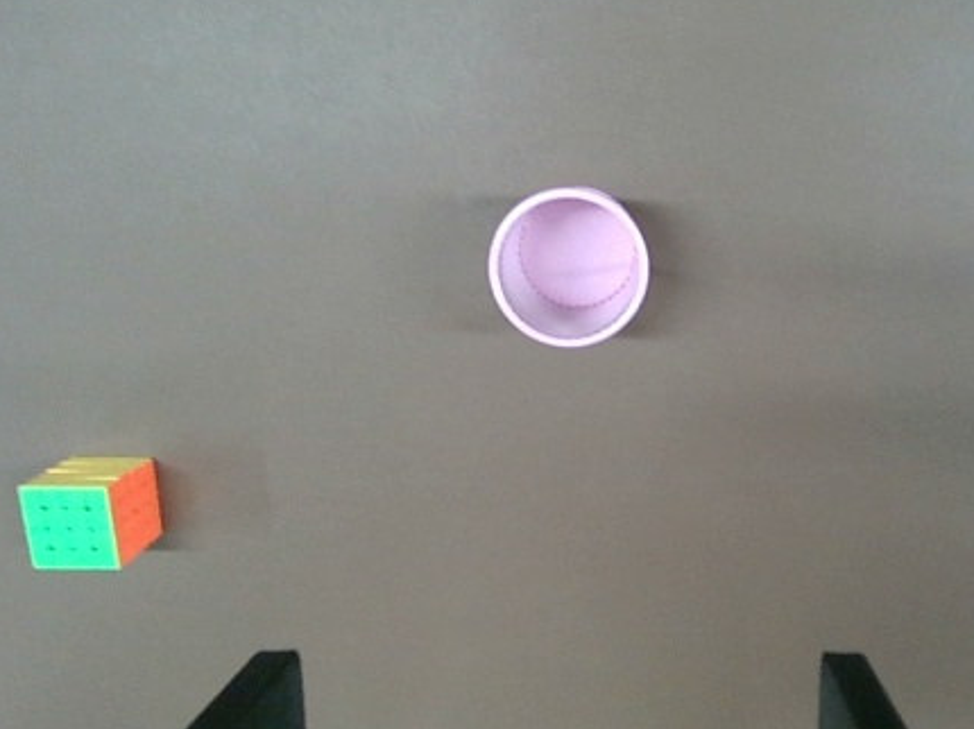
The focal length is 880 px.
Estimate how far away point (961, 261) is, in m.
0.590
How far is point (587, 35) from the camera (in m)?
0.555
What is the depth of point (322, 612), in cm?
65.9
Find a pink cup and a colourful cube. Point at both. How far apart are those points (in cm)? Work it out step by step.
Pink cup: pixel (569, 266), depth ≈ 58.7 cm
Colourful cube: pixel (94, 512), depth ≈ 57.5 cm
Difference in the image plane ≈ 35.4 cm
Depth difference = 58.7 − 57.5 = 1.2 cm
Straight-line distance = √(difference in the image plane² + depth difference²) = √(35.4² + 1.2²) = 35.4 cm
